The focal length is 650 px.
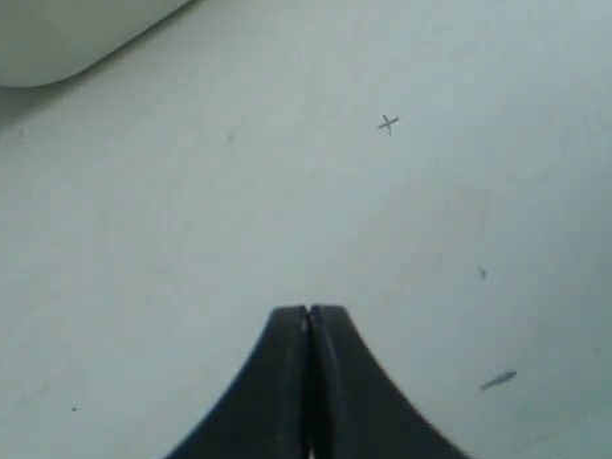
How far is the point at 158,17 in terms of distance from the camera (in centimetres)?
27.2

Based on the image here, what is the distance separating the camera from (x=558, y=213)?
0.823ft

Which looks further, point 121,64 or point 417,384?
point 121,64

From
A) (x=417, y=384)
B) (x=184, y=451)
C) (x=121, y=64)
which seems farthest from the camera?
(x=121, y=64)

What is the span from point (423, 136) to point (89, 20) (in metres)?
0.138

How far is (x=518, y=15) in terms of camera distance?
0.278 m

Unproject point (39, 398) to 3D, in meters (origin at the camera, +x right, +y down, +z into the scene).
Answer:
(-0.093, 0.059, 0.234)

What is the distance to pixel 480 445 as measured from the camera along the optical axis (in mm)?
227

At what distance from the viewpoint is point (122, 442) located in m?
0.229

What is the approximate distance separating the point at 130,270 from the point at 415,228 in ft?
0.357

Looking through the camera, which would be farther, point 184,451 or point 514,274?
point 514,274

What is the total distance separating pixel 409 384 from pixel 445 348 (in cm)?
1.8

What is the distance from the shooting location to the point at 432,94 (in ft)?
0.877

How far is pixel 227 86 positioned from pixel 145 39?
4.4cm

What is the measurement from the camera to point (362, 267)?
0.246m

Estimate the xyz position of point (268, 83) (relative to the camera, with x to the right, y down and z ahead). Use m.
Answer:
(-0.016, -0.061, 0.270)

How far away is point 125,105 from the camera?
268 mm

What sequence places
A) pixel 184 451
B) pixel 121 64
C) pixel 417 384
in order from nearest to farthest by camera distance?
pixel 184 451
pixel 417 384
pixel 121 64

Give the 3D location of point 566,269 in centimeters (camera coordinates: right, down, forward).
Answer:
(9.6, 1.4, 24.4)

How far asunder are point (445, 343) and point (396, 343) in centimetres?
1.7

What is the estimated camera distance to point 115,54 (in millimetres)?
275

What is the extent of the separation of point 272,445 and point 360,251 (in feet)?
0.573

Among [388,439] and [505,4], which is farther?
[505,4]
